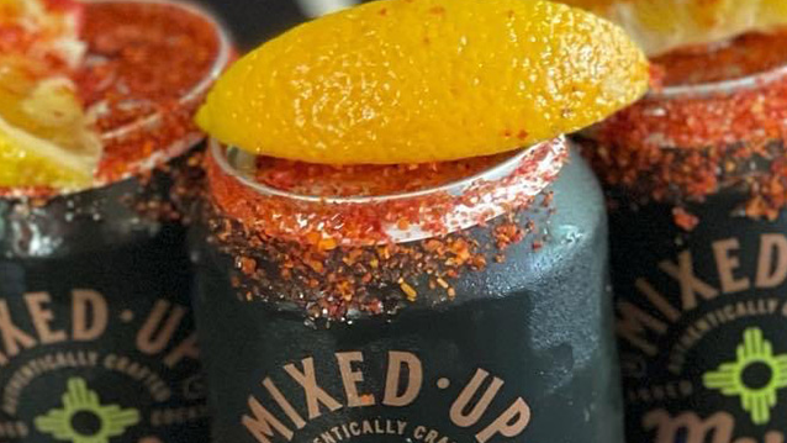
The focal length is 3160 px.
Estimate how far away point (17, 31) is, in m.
0.56
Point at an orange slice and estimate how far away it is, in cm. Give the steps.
Position in the image: (426, 82)
Edge pixels: (201, 109), (643, 57)
Apparent span = sqrt((643 - 201)^2 + (109 - 57)^2) = 445 px
Physical span: about 7.0 cm
Distance from the camera = focal length * physical span / apparent span = 3160 * 7.0 / 445 = 49.7 cm
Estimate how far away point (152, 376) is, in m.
0.53
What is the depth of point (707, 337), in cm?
52.7
